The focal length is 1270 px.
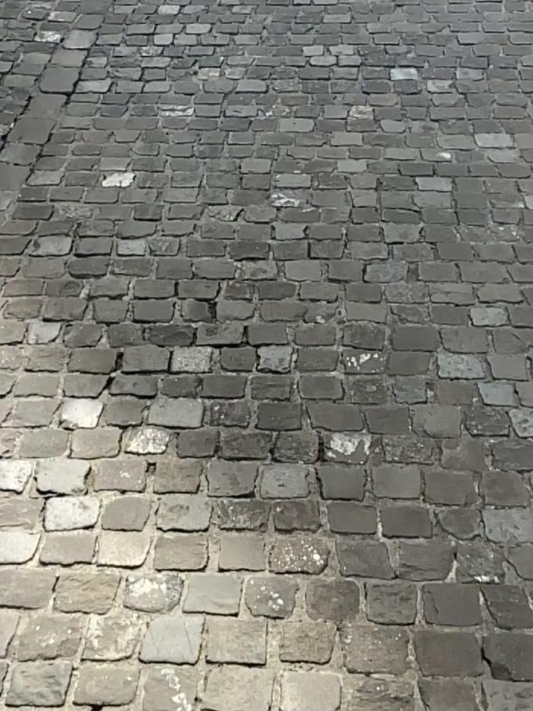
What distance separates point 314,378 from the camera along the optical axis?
2.73m

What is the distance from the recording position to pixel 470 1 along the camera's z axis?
182 inches

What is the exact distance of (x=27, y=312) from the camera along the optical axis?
9.68 feet

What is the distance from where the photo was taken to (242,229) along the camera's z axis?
10.8 ft

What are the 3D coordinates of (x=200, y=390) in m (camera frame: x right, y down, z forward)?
(-0.14, 0.07, 2.69)

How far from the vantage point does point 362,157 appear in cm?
363

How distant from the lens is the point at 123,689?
1989mm

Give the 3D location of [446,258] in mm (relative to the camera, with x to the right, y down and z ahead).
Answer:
(444, -238, 3145)

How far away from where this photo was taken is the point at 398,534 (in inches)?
90.1

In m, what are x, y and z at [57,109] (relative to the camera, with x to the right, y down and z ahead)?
(-0.66, -0.77, 3.93)

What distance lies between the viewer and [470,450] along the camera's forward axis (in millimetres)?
2495

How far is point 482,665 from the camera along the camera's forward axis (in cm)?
203
